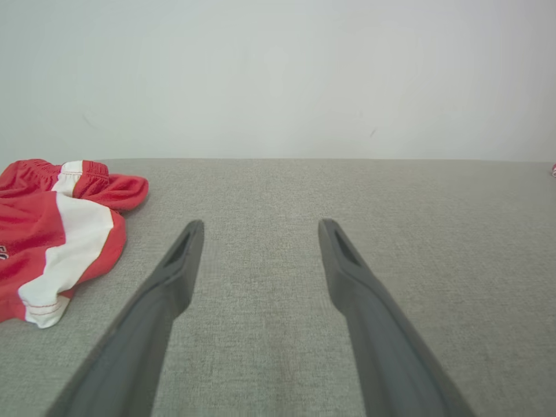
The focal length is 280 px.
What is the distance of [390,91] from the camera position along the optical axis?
57.8cm

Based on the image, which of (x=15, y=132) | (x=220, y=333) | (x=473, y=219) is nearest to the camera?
(x=220, y=333)

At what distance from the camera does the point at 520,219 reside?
0.314 m

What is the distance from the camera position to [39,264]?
0.631 ft

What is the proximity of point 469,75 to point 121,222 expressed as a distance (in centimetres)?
67.7

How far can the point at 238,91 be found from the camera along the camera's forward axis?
547mm

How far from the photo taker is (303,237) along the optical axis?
0.872 ft

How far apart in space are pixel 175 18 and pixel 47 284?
19.13 inches

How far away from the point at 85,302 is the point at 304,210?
215mm

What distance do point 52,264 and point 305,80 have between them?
0.510 metres

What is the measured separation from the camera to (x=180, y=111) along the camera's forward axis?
0.552m

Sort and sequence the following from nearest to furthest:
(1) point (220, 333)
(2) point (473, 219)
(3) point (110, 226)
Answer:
(1) point (220, 333), (3) point (110, 226), (2) point (473, 219)

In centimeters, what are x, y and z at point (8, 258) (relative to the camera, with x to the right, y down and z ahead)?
(-20.3, 3.7, 18.9)

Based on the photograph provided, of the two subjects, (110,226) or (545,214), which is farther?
(545,214)

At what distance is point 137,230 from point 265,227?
0.126 metres

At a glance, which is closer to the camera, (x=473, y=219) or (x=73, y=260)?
(x=73, y=260)

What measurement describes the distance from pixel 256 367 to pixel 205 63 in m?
0.521

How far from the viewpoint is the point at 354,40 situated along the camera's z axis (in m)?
0.527

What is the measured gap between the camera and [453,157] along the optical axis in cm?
66.2

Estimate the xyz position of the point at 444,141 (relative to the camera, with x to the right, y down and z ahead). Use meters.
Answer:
(0.365, -0.147, 0.642)

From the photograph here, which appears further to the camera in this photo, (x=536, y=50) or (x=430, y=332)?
(x=536, y=50)

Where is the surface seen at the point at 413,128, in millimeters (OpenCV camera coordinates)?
(288, -171, 621)

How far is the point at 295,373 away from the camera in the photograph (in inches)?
6.61
